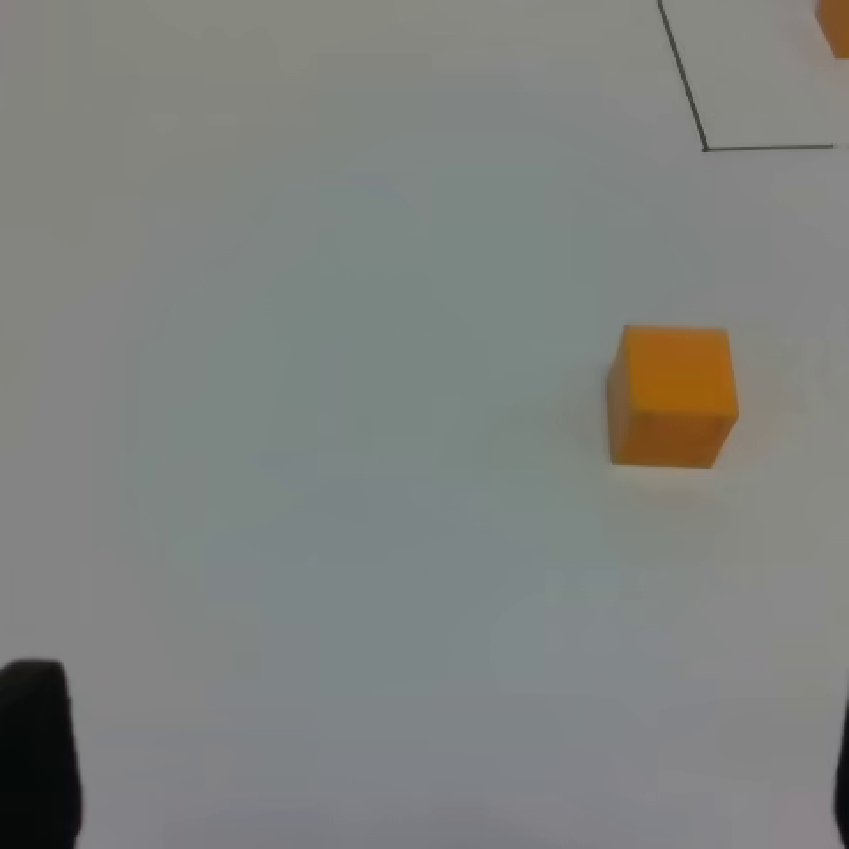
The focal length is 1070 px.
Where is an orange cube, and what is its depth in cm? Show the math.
Location: (673, 398)
Edge pixels: (672, 328), (672, 466)
Size in pixels = 466 - 328 = 138 px
True size ≈ 5.0 cm
Depth = focal length · true size / size in pixels = 1070 · 5.0 / 138 = 38.8 cm
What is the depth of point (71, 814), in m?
0.124
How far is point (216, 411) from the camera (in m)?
0.402
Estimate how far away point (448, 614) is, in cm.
35.6
